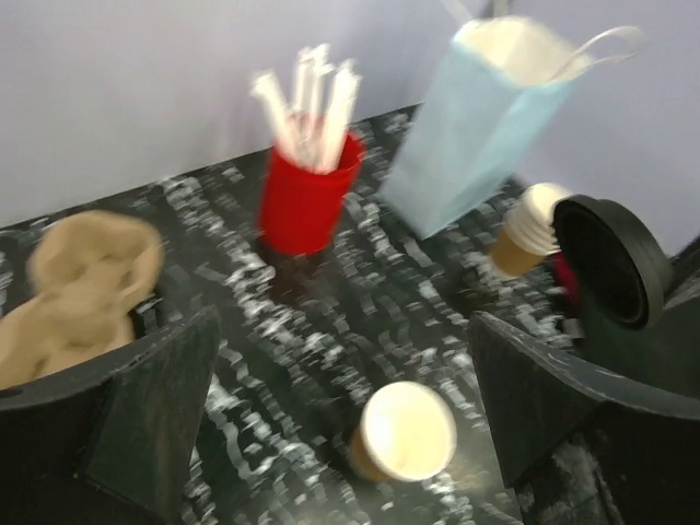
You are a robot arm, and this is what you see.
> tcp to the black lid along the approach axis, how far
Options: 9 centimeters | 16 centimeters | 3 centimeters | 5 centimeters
9 centimeters
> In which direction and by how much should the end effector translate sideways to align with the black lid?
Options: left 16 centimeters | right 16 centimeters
right 16 centimeters
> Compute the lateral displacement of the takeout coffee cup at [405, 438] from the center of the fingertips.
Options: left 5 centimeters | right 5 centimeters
right 5 centimeters
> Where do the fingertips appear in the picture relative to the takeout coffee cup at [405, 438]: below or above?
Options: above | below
above
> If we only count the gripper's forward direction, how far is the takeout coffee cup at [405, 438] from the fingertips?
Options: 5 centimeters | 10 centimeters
5 centimeters
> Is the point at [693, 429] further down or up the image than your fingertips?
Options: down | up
down
